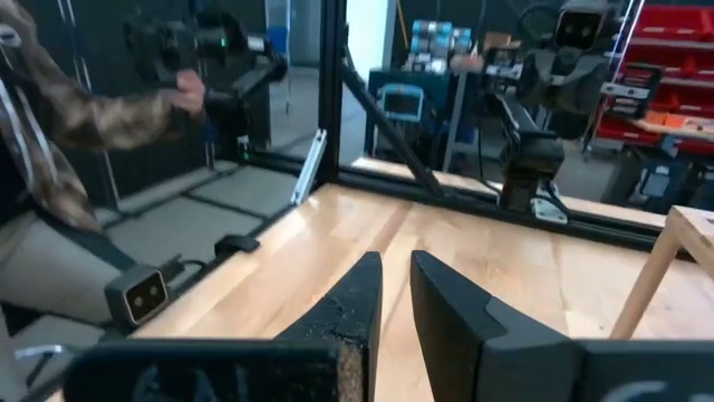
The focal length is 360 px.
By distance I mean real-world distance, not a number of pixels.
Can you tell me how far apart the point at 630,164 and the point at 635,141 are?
1.913 feet

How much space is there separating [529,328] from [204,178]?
10.131 feet

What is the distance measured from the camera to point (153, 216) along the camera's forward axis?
2256 mm

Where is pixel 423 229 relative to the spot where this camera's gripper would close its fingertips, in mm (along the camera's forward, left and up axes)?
(480, -96, -25)

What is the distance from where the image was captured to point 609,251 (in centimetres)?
55.9

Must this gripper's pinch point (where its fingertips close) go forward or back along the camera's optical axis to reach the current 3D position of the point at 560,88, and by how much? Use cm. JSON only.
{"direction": "forward", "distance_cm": 25.6}

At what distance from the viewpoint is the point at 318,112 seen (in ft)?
2.245

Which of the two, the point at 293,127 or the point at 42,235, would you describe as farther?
the point at 293,127

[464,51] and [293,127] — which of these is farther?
[293,127]

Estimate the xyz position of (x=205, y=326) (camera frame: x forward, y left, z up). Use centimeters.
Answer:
(37.5, 16.0, -13.0)

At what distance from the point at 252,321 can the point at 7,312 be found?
1.921 feet

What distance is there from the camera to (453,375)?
71 millimetres

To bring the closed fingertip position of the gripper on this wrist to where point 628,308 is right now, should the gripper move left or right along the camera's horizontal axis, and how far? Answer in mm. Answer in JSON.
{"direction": "right", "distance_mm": 254}

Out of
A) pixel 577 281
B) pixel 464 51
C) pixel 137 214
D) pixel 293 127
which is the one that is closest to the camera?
pixel 577 281

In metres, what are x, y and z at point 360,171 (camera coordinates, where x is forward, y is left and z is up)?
(0.760, -0.005, 0.067)

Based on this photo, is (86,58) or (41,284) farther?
(86,58)

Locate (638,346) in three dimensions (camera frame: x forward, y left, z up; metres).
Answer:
(0.034, -0.027, -0.014)

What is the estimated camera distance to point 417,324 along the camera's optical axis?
0.314 feet

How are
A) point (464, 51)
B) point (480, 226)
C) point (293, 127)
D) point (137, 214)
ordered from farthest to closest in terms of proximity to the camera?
1. point (293, 127)
2. point (464, 51)
3. point (137, 214)
4. point (480, 226)

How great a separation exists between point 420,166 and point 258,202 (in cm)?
204.6

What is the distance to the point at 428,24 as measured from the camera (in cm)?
243.1

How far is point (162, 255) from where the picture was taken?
6.202 feet

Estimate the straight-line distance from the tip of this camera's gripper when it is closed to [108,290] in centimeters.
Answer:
34.8

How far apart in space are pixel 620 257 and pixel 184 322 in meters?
0.613

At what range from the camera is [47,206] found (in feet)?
2.252

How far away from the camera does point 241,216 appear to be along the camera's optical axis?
232.8 centimetres

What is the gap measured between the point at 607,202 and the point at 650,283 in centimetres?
284.3
